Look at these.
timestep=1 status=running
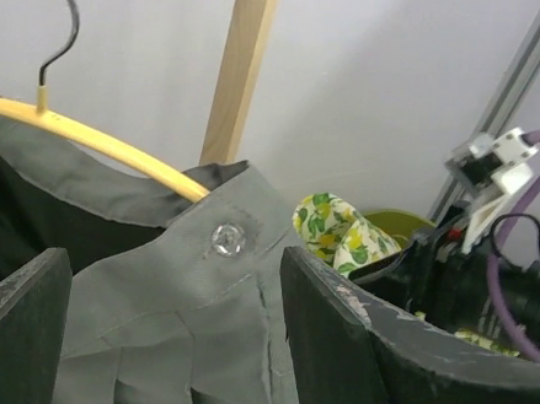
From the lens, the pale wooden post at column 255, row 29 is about 33.2 centimetres away.
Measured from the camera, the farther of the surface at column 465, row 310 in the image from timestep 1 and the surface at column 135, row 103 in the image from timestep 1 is the surface at column 135, row 103 in the image from timestep 1.
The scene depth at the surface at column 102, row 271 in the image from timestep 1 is 21.8 centimetres.
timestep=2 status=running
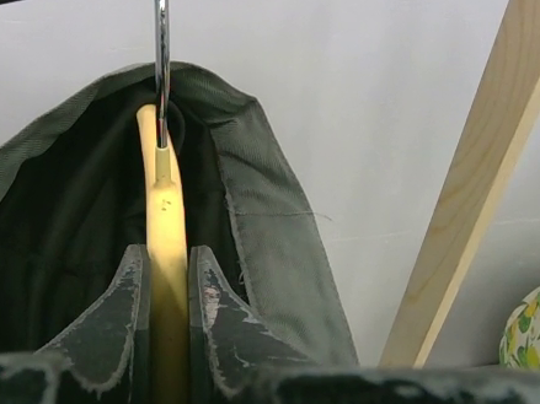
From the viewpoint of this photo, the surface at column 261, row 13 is 33.9 centimetres away.
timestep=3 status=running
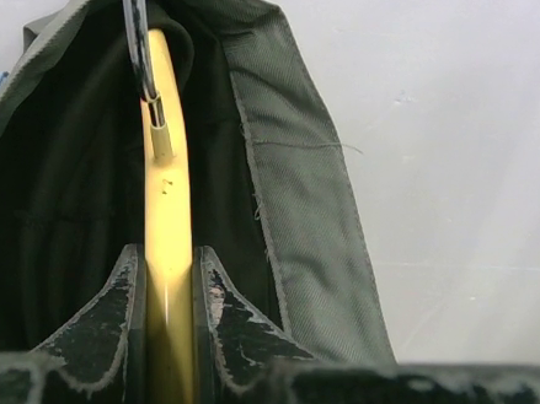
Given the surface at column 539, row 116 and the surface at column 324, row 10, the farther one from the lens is the surface at column 539, row 116.
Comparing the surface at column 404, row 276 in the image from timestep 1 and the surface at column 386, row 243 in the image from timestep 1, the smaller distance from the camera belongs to the surface at column 404, row 276 in the image from timestep 1.
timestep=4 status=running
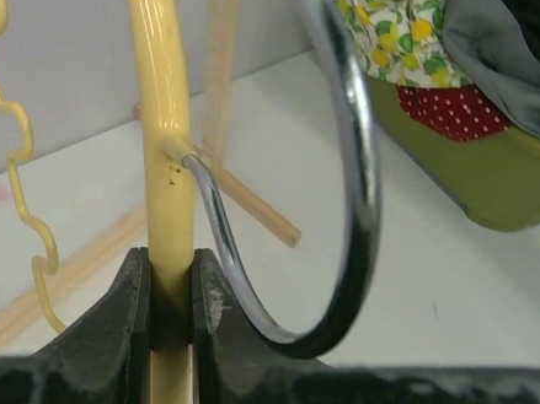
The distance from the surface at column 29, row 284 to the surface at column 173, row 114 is 51.8 centimetres.
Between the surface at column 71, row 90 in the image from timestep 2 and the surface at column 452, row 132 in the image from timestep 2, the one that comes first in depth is the surface at column 71, row 90 in the image from timestep 2.
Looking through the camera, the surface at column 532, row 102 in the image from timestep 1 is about 83.7 centimetres away.
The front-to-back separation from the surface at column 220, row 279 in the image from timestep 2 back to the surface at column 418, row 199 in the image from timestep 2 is 36.6 centimetres.
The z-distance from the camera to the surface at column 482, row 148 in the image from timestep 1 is 37.5 centimetres.
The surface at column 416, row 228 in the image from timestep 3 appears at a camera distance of 44.6 centimetres.
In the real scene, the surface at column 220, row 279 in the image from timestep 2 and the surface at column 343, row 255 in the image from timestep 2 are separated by 39.8 centimetres, point to point.
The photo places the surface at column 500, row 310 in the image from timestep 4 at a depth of 61.5 centimetres.
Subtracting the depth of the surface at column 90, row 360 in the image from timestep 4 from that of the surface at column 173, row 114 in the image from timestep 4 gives 4.1 centimetres.
